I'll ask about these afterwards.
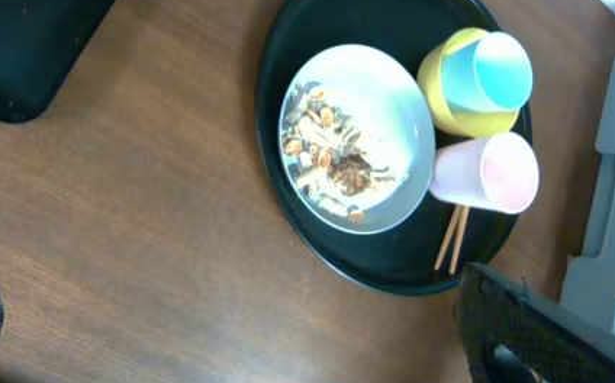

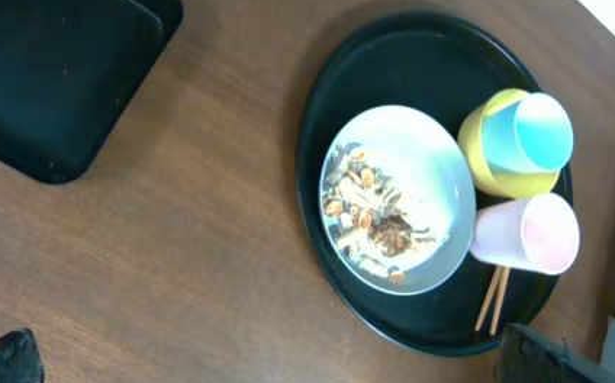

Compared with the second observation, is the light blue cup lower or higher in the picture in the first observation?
higher
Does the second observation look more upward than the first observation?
yes
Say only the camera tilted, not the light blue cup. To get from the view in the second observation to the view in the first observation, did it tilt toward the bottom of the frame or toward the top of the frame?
toward the bottom of the frame
